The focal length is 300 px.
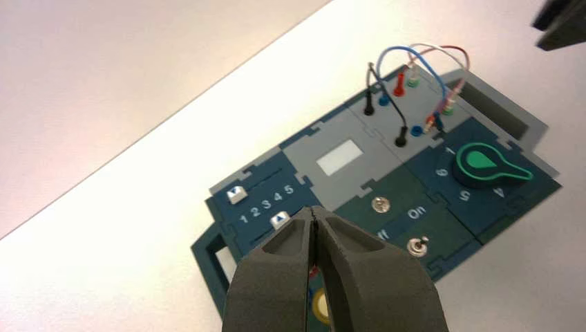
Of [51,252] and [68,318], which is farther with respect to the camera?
[51,252]

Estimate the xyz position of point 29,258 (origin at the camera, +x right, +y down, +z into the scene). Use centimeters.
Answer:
(-41.1, 14.2, 46.4)

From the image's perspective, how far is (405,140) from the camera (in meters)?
0.333

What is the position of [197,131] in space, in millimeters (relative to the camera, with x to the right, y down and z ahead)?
(-161, -61, 513)

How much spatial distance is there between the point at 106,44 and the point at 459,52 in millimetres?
535

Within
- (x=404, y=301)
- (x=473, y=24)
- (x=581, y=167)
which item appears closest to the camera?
(x=404, y=301)

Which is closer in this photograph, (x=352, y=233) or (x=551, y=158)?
(x=352, y=233)

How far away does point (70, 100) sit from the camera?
0.425m

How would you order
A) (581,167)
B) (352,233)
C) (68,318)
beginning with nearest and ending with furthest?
1. (352,233)
2. (581,167)
3. (68,318)

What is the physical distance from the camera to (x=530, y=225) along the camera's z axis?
1.162ft

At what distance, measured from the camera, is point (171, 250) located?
0.426 meters

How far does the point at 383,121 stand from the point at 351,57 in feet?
0.718

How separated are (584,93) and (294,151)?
41.8 centimetres

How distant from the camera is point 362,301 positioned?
0.070m

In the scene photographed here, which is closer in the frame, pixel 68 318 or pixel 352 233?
pixel 352 233

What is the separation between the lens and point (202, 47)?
1.630 feet

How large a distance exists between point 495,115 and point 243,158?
0.342 m

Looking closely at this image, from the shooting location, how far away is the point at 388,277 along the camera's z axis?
0.073 m

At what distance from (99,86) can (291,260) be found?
0.475m

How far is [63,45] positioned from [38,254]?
0.323m

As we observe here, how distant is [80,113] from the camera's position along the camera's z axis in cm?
44.4

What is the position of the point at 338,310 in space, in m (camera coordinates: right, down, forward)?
(0.016, 0.050, 0.104)

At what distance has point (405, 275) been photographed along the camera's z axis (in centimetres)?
7.3
